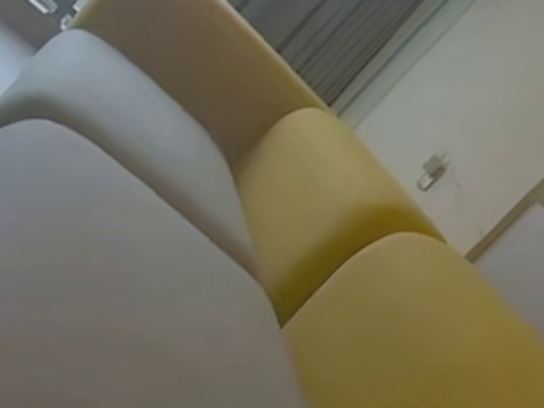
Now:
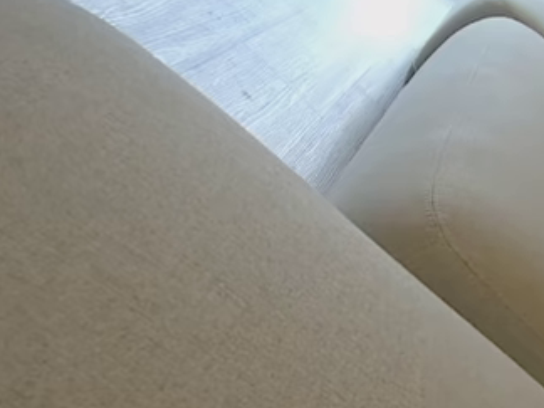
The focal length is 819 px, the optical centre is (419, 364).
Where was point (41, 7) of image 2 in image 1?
out of view
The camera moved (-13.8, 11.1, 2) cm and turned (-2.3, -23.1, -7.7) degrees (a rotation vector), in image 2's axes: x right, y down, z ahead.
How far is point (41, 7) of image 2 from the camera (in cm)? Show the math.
Same point in image 1: out of view, so can't triangulate
Depth by eye ≈ 36.2 cm
